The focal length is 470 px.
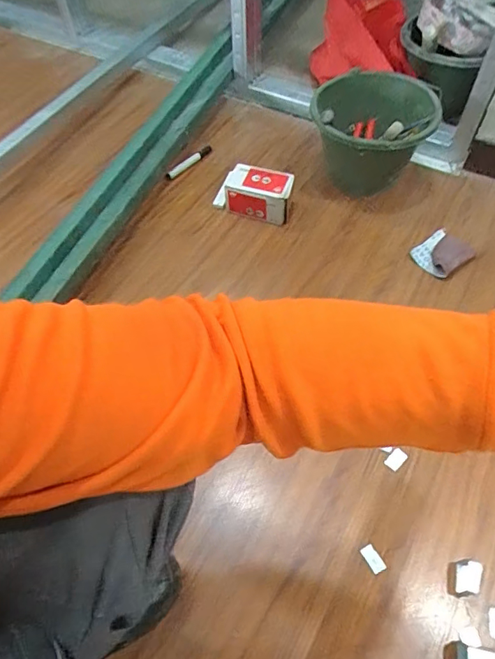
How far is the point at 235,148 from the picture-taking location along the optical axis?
112.6 centimetres

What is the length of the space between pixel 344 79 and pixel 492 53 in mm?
287

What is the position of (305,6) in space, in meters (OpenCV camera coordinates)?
(0.177, -0.993, 1.433)

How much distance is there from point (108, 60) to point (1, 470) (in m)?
1.26

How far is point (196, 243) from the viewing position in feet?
3.21

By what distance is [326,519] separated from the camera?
0.66 m

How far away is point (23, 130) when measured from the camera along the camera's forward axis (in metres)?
0.91

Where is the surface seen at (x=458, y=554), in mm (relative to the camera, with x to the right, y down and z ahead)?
(286, 306, 634)

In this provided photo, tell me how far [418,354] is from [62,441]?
0.18 meters

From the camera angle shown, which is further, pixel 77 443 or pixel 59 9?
pixel 59 9

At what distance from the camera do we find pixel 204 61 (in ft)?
3.90

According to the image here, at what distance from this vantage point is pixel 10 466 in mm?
195

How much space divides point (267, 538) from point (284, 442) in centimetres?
43.1

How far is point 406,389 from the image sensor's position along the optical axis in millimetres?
241

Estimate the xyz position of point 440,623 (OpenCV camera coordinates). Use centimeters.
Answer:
(24.3, 37.1, 58.9)

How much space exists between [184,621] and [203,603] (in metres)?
0.03

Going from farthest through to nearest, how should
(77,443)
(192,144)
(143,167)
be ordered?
(192,144) → (143,167) → (77,443)

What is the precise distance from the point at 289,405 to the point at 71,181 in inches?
38.53

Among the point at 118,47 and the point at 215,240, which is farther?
the point at 118,47

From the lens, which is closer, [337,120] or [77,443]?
[77,443]

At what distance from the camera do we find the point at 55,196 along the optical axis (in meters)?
1.05

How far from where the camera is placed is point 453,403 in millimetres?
234

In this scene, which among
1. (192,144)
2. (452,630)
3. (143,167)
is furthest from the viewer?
(192,144)
